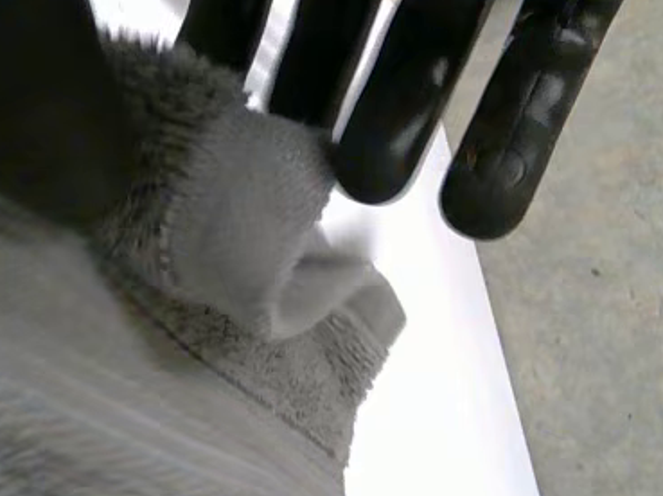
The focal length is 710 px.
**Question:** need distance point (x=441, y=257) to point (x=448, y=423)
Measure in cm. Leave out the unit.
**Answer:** 16.8

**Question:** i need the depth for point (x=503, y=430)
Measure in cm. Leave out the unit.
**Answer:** 59.8

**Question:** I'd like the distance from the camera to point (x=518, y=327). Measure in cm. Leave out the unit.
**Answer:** 68.2

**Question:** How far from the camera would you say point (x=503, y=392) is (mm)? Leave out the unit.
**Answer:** 636

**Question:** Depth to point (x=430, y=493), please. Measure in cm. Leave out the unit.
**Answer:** 43.5

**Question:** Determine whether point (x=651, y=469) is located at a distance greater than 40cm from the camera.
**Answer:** Yes

